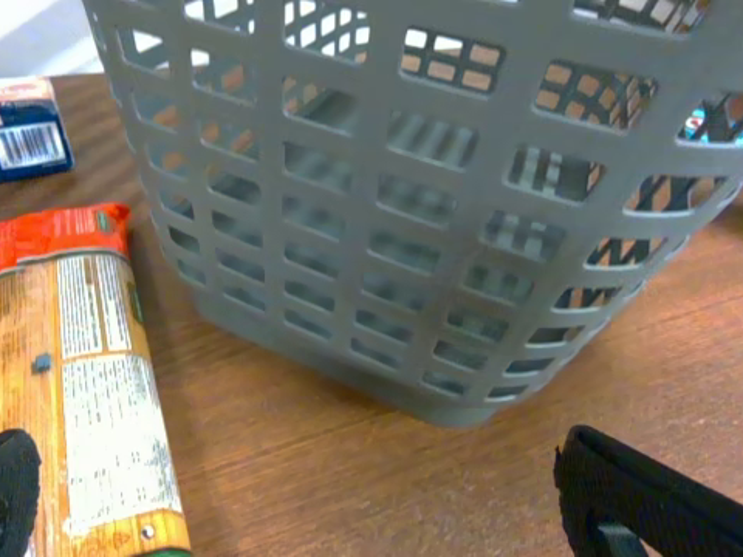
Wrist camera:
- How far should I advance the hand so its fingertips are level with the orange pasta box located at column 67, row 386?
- The forward distance from the fingertips along the tool axis to the orange pasta box located at column 67, row 386 is 11.4 cm.
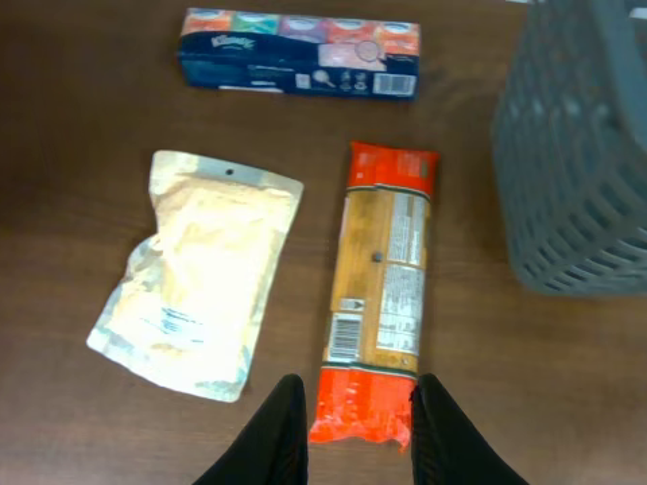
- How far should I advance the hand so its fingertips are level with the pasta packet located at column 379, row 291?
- The forward distance from the fingertips along the tool axis to the pasta packet located at column 379, row 291 is 27.6 cm.
